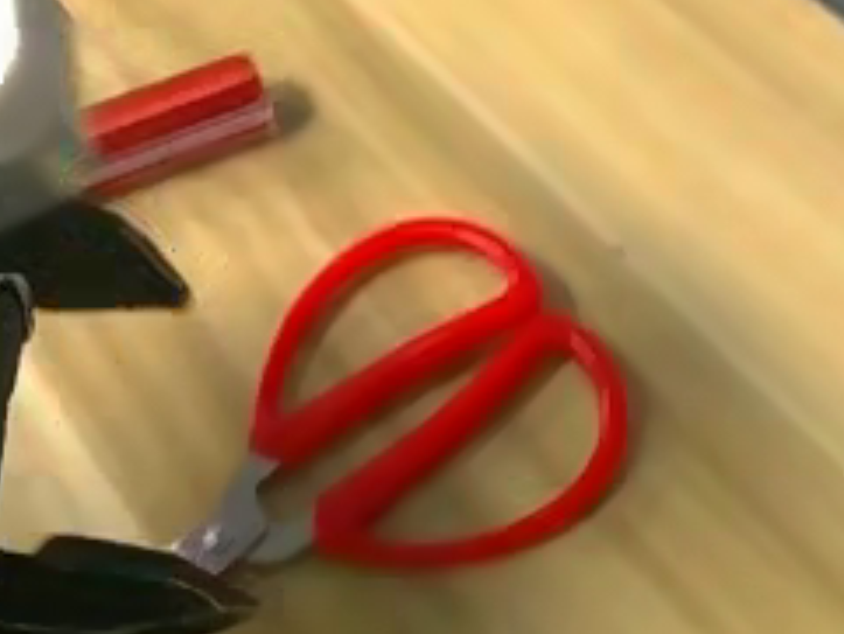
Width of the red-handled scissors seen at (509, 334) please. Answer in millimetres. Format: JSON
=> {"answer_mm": 88}
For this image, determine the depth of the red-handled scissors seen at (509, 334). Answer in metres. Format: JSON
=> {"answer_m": 0.342}
